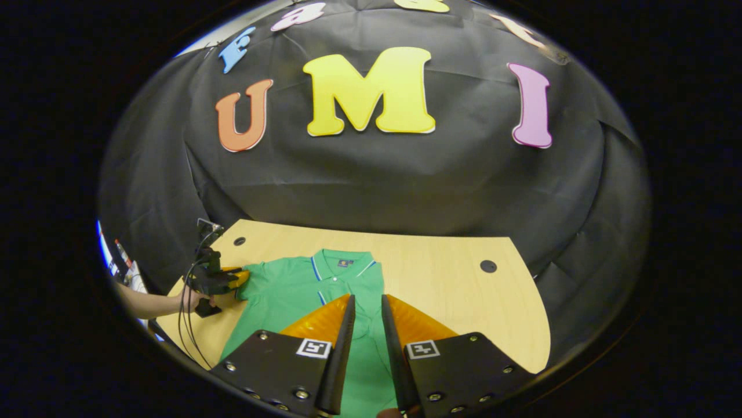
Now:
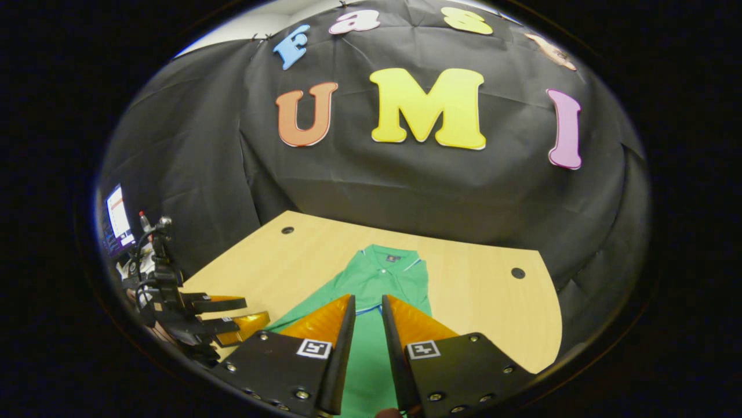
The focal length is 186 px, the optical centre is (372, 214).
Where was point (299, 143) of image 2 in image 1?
[239, 148]
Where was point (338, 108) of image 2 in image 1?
[274, 105]
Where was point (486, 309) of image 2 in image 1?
[454, 311]
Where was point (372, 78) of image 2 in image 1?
[305, 68]
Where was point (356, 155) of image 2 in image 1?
[294, 154]
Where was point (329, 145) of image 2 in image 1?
[267, 146]
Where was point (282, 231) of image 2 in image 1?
[234, 242]
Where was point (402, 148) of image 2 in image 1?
[341, 141]
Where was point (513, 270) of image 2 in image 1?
[483, 263]
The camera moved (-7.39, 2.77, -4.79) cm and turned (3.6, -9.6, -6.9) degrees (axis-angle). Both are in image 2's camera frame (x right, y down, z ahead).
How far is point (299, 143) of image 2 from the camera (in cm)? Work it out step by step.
Match in image 1: (239, 148)
Lens distortion: too large to triangulate
Depth by eye ≈ 67.6 cm
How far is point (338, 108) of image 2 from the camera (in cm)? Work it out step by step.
Match in image 1: (274, 105)
Lens distortion: too large to triangulate
Depth by eye ≈ 56.6 cm
